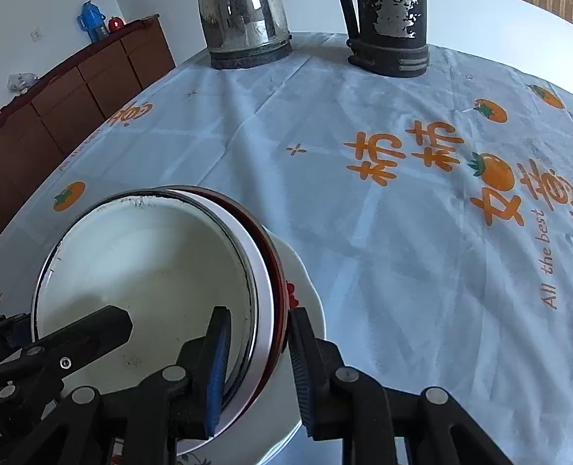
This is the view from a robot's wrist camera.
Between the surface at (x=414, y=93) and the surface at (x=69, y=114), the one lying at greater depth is the surface at (x=69, y=114).
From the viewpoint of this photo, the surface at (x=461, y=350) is 0.16 m away.
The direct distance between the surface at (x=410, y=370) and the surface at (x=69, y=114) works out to 2.12 m.
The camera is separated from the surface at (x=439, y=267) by 0.20 m.
